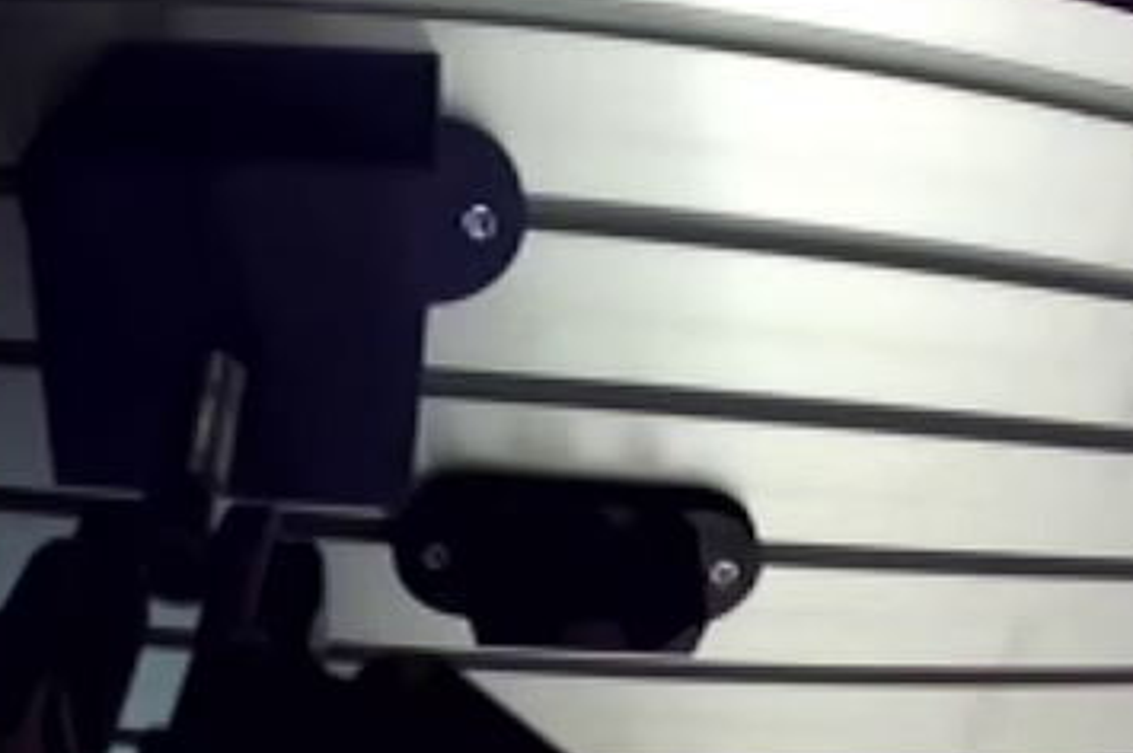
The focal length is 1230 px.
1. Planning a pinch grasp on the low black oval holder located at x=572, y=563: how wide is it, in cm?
4.7 cm.
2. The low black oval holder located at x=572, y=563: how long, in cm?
10.5 cm.
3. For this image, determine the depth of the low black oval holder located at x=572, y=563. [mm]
330 mm.
